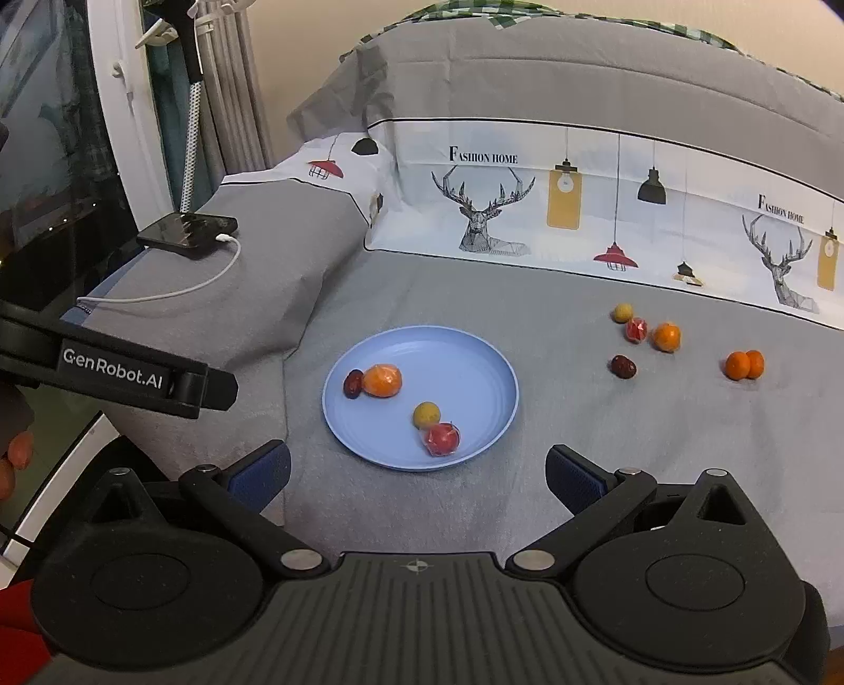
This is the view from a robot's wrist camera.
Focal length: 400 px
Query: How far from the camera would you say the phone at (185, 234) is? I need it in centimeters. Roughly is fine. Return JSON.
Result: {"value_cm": 40}
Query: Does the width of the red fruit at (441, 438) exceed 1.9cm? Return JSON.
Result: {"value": true}
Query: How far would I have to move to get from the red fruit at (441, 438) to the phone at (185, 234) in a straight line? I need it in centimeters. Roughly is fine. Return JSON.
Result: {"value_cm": 38}
